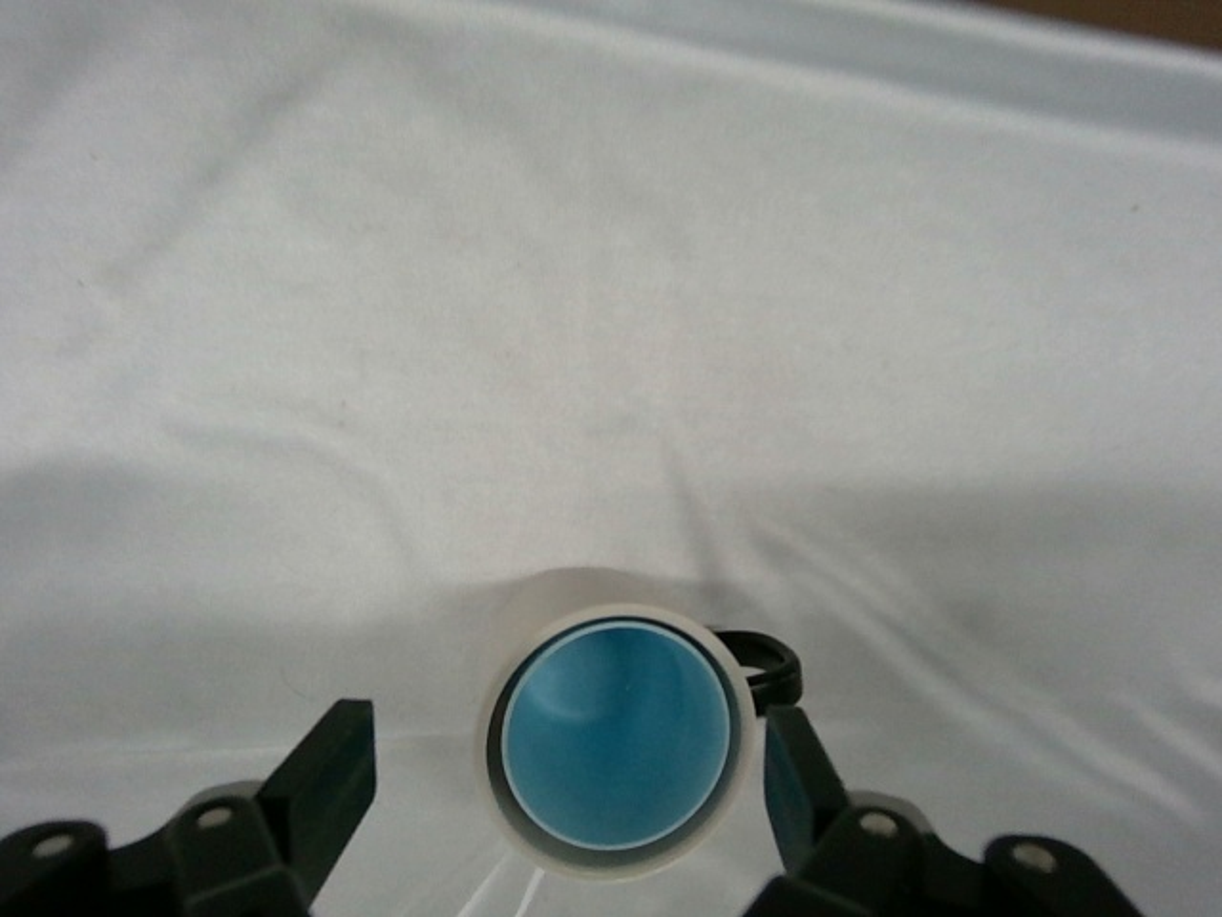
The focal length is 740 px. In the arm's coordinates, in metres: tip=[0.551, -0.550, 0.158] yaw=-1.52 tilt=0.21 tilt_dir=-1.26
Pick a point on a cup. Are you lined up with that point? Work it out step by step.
Cup: at (617, 721)
Spot straight below the gripper: (532, 638)
Offset right in the image ≈ 0.038 m
Offset up in the image ≈ -0.048 m
Image right, in the arm's axes = (cos(yaw), sin(yaw)) = (cos(-1.52), sin(-1.52)) = (0.051, -0.999)
Image up, in the arm's axes = (-sin(yaw), cos(yaw)) = (0.999, 0.051)
Move = offset right × image right + offset up × image up = 0.038 × (0.051, -0.999) + (-0.048) × (0.999, 0.051) = (-0.046, -0.040) m
New position = tip + move = (0.551, -0.550) + (-0.046, -0.040) = (0.505, -0.590) m
Distance to move = √((-0.046)² + (-0.040)²) = 0.061 m
Lined up (within 0.02 m)? 0.061 ≥ 0.02, so no
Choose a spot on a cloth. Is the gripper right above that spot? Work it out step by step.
Cloth: at (804, 314)
Spot straight below the gripper: (532, 638)
Offset right in the image ≈ 0.139 m
Offset up in the image ≈ 0.126 m
Image right, in the arm's axes = (cos(yaw), sin(yaw)) = (cos(-1.52), sin(-1.52)) = (0.051, -0.999)
Image up, in the arm's axes = (-sin(yaw), cos(yaw)) = (0.999, 0.051)
Move = offset right × image right + offset up × image up = 0.139 × (0.051, -0.999) + 0.126 × (0.999, 0.051) = (0.133, -0.132) m
New position = tip + move = (0.551, -0.550) + (0.133, -0.132) = (0.684, -0.682) m
Distance to move = √(0.133² + (-0.132)²) = 0.187 m
Lined up (within 0.02 m)? 0.187 ≥ 0.02, so no
